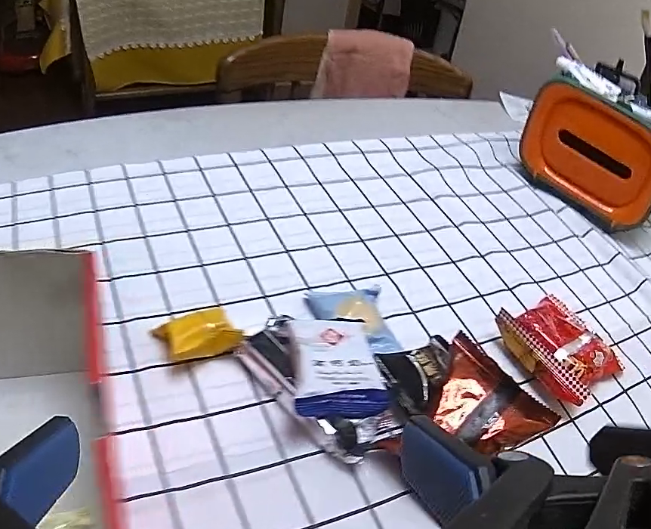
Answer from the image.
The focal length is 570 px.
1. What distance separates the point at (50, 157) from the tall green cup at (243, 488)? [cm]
Not found
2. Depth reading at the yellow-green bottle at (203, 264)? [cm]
No yellow-green bottle in this image
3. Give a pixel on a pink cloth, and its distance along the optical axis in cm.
(353, 68), 89.8 cm
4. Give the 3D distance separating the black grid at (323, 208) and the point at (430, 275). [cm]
Approximately 12.5 cm
